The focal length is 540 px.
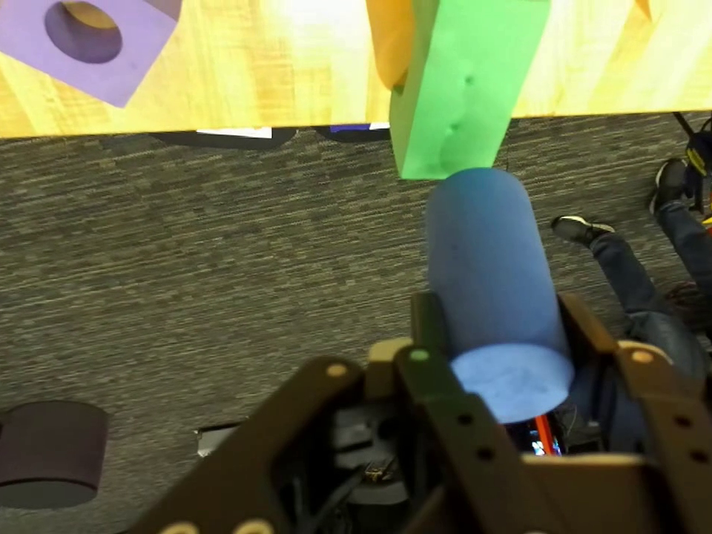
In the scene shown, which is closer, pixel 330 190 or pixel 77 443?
pixel 330 190

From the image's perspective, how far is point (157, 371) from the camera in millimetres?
3184

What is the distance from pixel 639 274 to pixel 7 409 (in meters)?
3.532

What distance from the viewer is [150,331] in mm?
2841

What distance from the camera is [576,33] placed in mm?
384

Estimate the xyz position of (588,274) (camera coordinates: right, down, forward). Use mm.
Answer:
(1197, 40, 2713)

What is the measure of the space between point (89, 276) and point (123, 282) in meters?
0.134

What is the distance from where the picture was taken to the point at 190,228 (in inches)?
87.46

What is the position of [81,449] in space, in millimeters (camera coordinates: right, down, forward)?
(-1618, 1087, 3374)

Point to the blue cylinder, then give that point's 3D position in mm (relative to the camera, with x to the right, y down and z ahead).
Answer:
[497,282], at (41, 4, 155)

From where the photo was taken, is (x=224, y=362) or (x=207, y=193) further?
(x=224, y=362)

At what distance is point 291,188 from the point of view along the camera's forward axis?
207.6cm

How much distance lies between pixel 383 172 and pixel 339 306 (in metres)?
0.967

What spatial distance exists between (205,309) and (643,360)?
2.717 meters

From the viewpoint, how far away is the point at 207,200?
2.101m

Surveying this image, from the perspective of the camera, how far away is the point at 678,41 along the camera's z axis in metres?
0.397

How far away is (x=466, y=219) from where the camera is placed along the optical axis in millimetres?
174

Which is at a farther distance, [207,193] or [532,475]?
[207,193]
